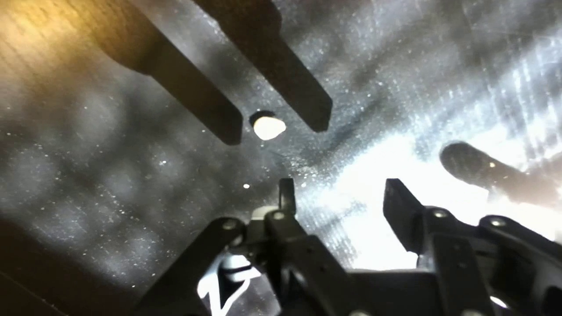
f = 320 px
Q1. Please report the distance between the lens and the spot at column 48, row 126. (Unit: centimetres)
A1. 16.3

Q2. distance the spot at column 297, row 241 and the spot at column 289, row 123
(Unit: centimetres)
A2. 8.7

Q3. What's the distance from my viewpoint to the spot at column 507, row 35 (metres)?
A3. 0.165

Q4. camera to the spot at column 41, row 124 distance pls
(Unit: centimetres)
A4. 16.2

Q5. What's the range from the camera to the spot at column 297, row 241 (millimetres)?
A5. 100

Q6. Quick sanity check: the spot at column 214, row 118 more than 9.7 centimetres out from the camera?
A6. yes

